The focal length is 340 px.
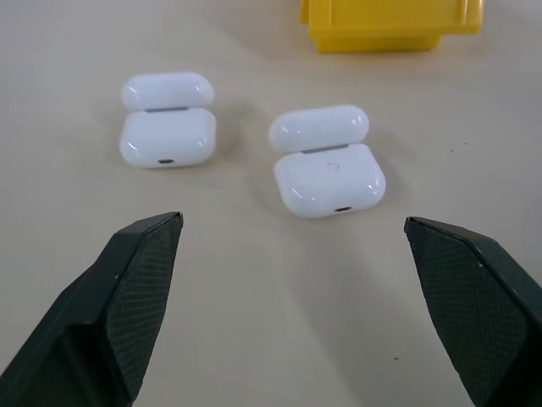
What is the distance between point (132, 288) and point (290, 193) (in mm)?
93

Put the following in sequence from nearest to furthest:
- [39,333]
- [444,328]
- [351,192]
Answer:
[39,333]
[444,328]
[351,192]

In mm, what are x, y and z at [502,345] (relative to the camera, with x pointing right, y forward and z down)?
(44, 62, 26)

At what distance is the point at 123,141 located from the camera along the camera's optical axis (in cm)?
16.4

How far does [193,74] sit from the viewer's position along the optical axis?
0.181 metres

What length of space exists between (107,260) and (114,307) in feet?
0.037

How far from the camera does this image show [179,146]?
0.162 meters

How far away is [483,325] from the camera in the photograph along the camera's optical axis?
0.067m

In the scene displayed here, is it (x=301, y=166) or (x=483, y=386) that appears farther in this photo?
(x=301, y=166)

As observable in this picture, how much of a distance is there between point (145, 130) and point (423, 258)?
0.449ft

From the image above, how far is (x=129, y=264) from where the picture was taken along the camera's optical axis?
66 mm

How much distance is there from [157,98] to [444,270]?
0.156 metres

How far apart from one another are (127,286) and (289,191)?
9.5cm

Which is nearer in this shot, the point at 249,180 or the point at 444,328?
the point at 444,328

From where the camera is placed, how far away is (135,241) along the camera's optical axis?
7.1 cm

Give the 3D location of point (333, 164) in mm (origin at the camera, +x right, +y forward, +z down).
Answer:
(29, 154, -19)

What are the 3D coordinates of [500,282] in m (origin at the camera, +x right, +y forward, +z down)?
(0.044, 0.063, 0.015)

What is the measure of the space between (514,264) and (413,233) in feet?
0.102

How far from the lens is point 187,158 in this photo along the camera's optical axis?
16.6 cm

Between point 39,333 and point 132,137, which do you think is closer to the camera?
point 39,333

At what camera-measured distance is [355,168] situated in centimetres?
15.2

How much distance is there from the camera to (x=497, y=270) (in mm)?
65

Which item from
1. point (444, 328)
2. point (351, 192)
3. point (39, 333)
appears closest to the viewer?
point (39, 333)
